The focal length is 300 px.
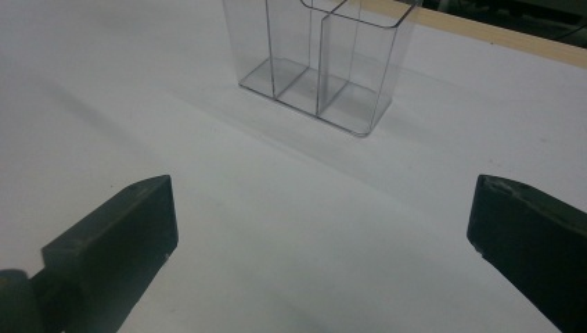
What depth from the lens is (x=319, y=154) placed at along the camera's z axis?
0.219 meters

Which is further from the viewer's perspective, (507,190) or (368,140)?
(368,140)

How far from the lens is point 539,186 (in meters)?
0.201

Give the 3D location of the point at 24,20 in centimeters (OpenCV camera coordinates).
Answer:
(-31.4, -17.0, 35.1)

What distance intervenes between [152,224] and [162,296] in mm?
104

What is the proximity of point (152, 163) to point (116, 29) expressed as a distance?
21.8cm

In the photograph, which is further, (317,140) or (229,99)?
(229,99)

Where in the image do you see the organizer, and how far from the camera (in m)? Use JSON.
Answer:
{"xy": [319, 63], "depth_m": 0.202}

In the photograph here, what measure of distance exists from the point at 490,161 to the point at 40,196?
31.0 centimetres

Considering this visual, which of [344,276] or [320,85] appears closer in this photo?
[344,276]

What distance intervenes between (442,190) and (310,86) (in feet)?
0.381

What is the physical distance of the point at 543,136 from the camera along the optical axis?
0.750ft

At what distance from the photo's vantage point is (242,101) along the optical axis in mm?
257

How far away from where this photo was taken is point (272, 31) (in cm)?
20.8

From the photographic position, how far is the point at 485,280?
162mm

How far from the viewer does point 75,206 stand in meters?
0.193

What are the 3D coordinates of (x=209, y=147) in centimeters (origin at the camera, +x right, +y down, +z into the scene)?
(-6.2, -1.3, 22.4)

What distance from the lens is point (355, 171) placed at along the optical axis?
20.9cm
